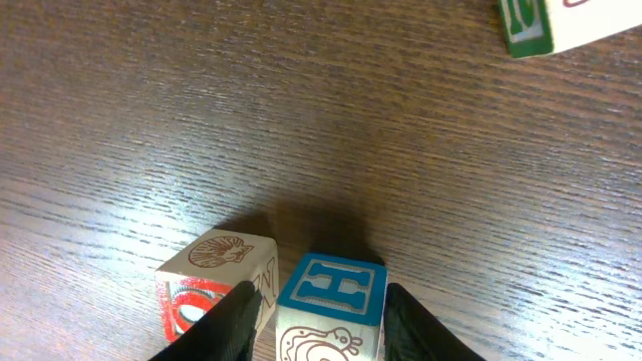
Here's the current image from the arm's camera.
**Report the depth value at point (113, 245).
A) 396 millimeters
B) 151 millimeters
C) 244 millimeters
D) 641 millimeters**
B

**So which is further, point (275, 96) or point (218, 223)?
A) point (275, 96)
B) point (218, 223)**
B

**Work out how far point (218, 223) is from point (577, 161).
A) 175 millimeters
B) 374 millimeters
C) 120 millimeters
D) 256 millimeters**
C

**From the camera's point of view, is point (175, 239) or point (477, 327) farther away?
A) point (477, 327)
B) point (175, 239)**
B

